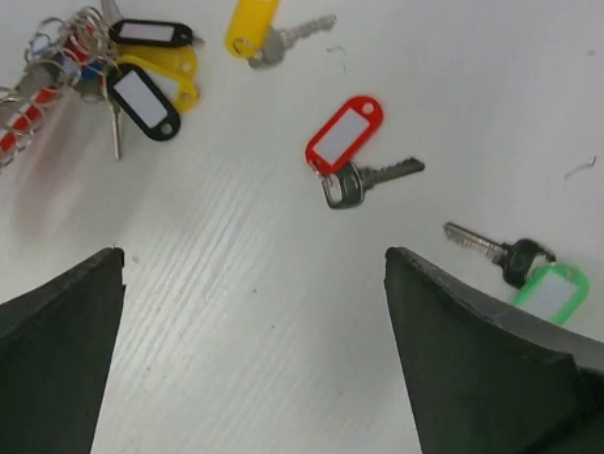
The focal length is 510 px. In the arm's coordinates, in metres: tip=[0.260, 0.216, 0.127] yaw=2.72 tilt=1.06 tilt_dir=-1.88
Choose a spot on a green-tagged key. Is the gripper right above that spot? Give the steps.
Green-tagged key: at (556, 289)
Spot straight below the gripper: (302, 267)
Gap right in the picture ≈ 0.117 m
Gap up in the picture ≈ -0.011 m
Picture right, in the arm's axes = (cos(yaw), sin(yaw)) = (cos(2.72), sin(2.72)) = (-0.912, 0.409)
Picture up, in the arm's axes = (-sin(yaw), cos(yaw)) = (-0.409, -0.912)
Move = gap right × picture right + gap up × picture up = 0.117 × (-0.912, 0.409) + (-0.011) × (-0.409, -0.912) = (-0.102, 0.058) m
New position = tip + move = (0.260, 0.216) + (-0.102, 0.058) = (0.158, 0.274) m
Distance to move = √((-0.102)² + 0.058²) = 0.117 m
Lined up (within 0.02 m)? 0.117 ≥ 0.02, so no
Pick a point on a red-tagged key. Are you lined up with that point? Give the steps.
Red-tagged key: at (356, 122)
Spot straight below the gripper: (302, 267)
Gap right in the picture ≈ 0.030 m
Gap up in the picture ≈ 0.075 m
Picture right, in the arm's axes = (cos(yaw), sin(yaw)) = (cos(2.72), sin(2.72)) = (-0.912, 0.409)
Picture up, in the arm's axes = (-sin(yaw), cos(yaw)) = (-0.409, -0.912)
Move = gap right × picture right + gap up × picture up = 0.030 × (-0.912, 0.409) + 0.075 × (-0.409, -0.912) = (-0.058, -0.056) m
New position = tip + move = (0.260, 0.216) + (-0.058, -0.056) = (0.202, 0.160) m
Distance to move = √((-0.058)² + (-0.056)²) = 0.081 m
Lined up (within 0.02 m)? 0.081 ≥ 0.02, so no
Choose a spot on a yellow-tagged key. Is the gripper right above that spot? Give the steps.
Yellow-tagged key: at (256, 7)
Spot straight below the gripper: (302, 267)
Gap right in the picture ≈ -0.022 m
Gap up in the picture ≈ 0.145 m
Picture right, in the arm's axes = (cos(yaw), sin(yaw)) = (cos(2.72), sin(2.72)) = (-0.912, 0.409)
Picture up, in the arm's axes = (-sin(yaw), cos(yaw)) = (-0.409, -0.912)
Move = gap right × picture right + gap up × picture up = -0.022 × (-0.912, 0.409) + 0.145 × (-0.409, -0.912) = (-0.039, -0.141) m
New position = tip + move = (0.260, 0.216) + (-0.039, -0.141) = (0.221, 0.075) m
Distance to move = √((-0.039)² + (-0.141)²) = 0.146 m
Lined up (within 0.02 m)? 0.146 ≥ 0.02, so no
